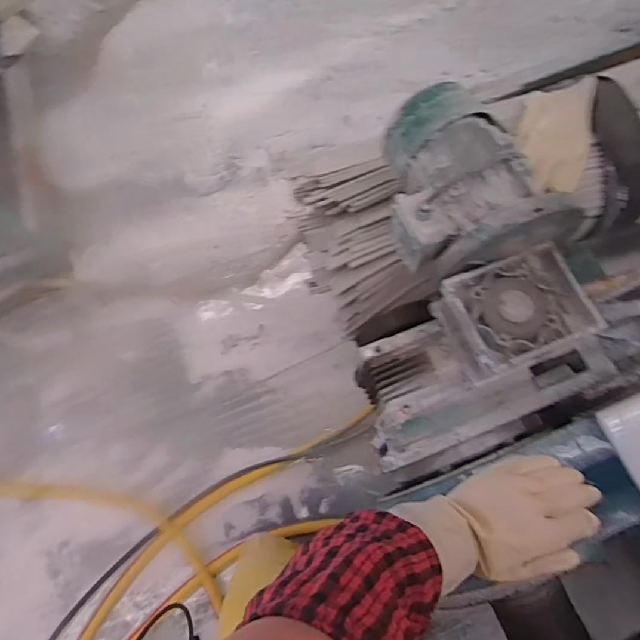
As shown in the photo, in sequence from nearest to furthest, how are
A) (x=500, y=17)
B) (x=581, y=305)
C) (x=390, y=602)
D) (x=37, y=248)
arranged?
(x=390, y=602) → (x=581, y=305) → (x=37, y=248) → (x=500, y=17)

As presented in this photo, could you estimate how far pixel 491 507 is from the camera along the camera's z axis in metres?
0.506

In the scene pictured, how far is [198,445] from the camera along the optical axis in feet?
4.210

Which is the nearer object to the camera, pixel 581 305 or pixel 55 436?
pixel 581 305

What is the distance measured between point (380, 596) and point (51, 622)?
1285mm

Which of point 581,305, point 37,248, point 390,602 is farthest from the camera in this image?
point 37,248

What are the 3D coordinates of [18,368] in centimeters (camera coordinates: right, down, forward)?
(-89.0, 14.3, 139.8)

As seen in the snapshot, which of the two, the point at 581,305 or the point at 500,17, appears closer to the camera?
the point at 581,305

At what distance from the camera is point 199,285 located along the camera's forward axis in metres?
1.451

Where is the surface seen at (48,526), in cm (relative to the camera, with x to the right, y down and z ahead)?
(-72.8, 55.4, 126.9)

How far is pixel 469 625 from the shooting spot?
1.125m

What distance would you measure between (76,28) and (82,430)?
1480mm

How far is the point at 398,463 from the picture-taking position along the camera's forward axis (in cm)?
59.3

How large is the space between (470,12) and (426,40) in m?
0.211

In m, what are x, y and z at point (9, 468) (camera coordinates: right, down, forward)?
(-0.870, 0.415, 1.327)

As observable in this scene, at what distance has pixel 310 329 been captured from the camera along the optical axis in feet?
4.467

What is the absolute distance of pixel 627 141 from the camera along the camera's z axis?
0.743 metres

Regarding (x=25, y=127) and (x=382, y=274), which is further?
(x=25, y=127)

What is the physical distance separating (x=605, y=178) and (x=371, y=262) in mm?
384

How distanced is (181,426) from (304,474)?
360 millimetres

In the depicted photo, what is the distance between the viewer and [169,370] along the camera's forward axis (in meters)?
1.350

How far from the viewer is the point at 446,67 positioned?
1681mm

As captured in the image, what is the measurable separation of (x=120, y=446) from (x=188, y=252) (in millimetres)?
608
